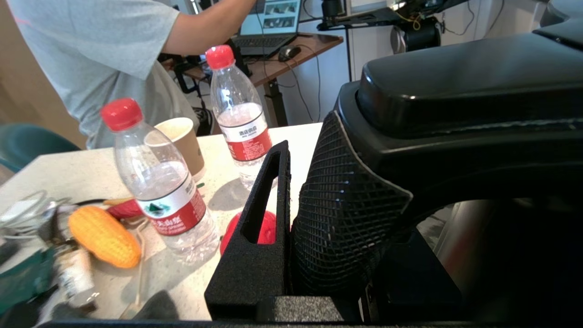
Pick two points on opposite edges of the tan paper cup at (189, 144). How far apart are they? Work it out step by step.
Actual span ~ 9.3 cm
Edge pixels: (170, 119), (204, 164)
Span in pixels = sqrt((204 - 170)**2 + (164 - 119)**2) = 56 px
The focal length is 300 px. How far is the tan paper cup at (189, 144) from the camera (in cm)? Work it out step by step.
Depth = focal length * actual span / span in pixels = 300 * 9.3 / 56 = 49.8 cm
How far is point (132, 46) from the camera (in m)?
0.65
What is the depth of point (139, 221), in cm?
44.4
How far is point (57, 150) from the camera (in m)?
1.02
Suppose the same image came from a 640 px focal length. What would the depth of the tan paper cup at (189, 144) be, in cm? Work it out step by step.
Depth = focal length * actual span / span in pixels = 640 * 9.3 / 56 = 106.3 cm
